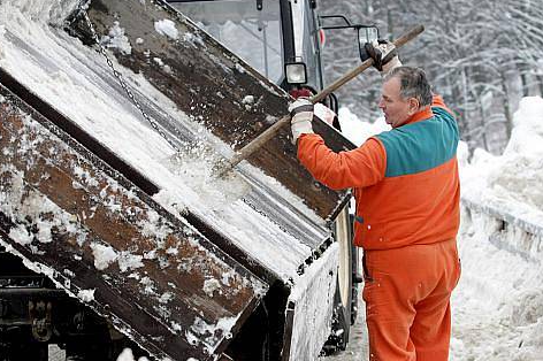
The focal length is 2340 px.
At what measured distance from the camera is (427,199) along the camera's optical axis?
33.5 feet

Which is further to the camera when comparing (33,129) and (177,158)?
(177,158)

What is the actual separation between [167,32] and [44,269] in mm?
3998

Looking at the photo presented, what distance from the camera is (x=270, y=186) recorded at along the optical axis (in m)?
11.4

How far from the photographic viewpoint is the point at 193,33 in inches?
470

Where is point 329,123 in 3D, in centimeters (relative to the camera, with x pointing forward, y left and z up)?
(1237, -31, 30)

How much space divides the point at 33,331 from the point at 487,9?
61620 mm

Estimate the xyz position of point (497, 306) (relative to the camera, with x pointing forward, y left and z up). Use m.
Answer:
(17.61, -1.70, -0.95)

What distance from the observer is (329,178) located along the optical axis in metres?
9.91

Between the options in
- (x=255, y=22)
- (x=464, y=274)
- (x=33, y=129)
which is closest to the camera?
(x=33, y=129)

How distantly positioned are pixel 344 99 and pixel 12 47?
6391 centimetres

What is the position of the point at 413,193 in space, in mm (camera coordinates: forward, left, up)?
(10191, -618, -58)

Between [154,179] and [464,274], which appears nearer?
[154,179]

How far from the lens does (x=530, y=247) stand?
18132 mm

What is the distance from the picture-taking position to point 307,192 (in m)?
11.6

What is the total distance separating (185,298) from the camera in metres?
7.98

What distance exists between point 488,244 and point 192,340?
13123 mm

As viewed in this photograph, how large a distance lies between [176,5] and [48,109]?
7.94 m

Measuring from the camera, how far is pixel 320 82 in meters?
17.2

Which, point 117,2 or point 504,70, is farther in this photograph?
point 504,70

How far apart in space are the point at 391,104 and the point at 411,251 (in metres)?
0.71

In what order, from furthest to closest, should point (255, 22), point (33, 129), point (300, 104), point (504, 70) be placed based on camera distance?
point (504, 70), point (255, 22), point (300, 104), point (33, 129)

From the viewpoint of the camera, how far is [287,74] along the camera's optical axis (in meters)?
13.8
